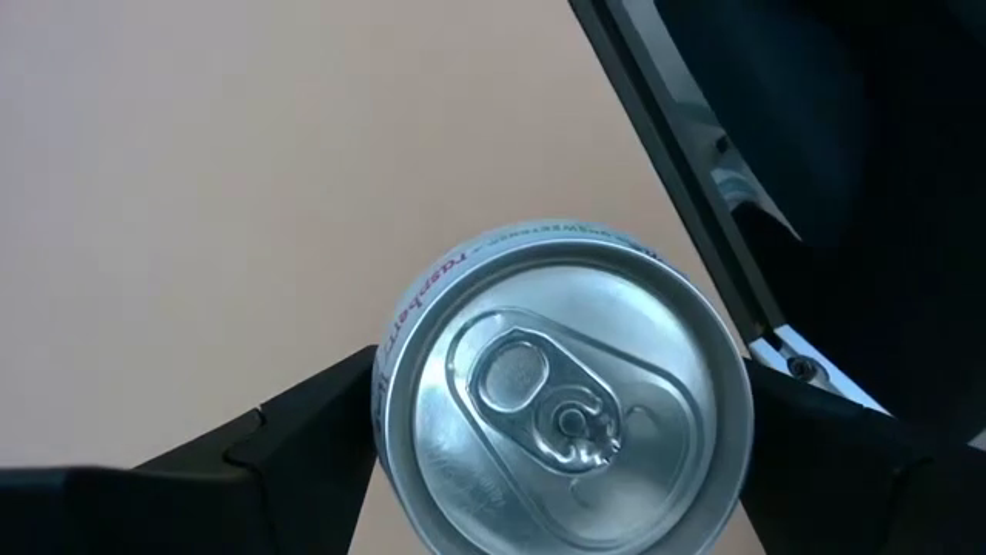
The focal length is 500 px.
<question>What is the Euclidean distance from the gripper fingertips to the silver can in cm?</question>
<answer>The straight-line distance between the gripper tips and the silver can is 3.1 cm.</answer>
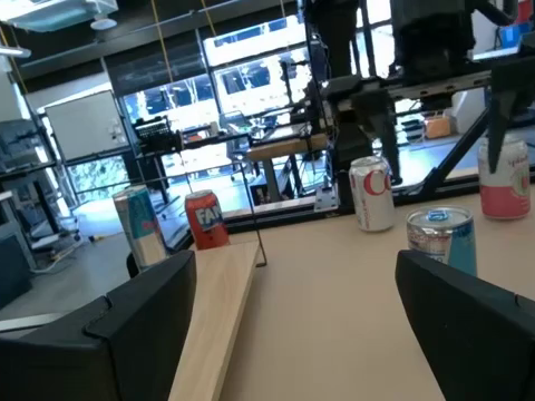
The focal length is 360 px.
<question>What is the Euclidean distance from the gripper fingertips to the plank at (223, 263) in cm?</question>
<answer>The straight-line distance between the gripper tips and the plank at (223, 263) is 44.5 cm.</answer>
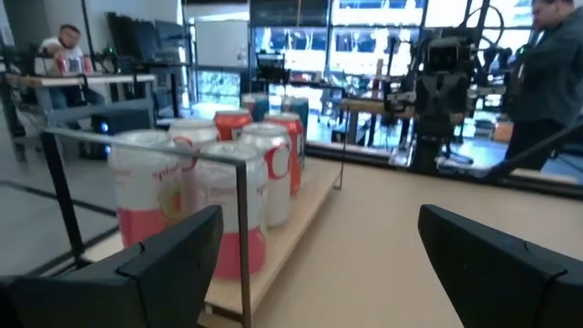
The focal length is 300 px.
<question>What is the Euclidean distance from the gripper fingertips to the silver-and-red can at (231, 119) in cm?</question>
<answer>The straight-line distance between the gripper tips and the silver-and-red can at (231, 119) is 35.5 cm.</answer>
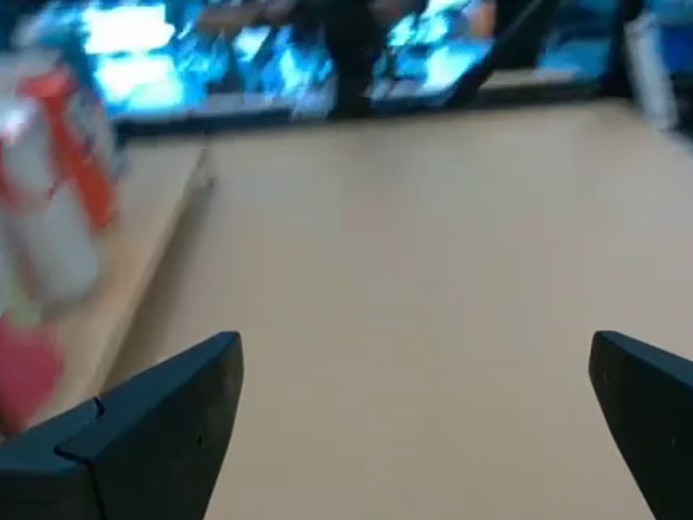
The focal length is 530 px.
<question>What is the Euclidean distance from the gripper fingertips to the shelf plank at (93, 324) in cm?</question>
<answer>The straight-line distance between the gripper tips and the shelf plank at (93, 324) is 27.9 cm.</answer>
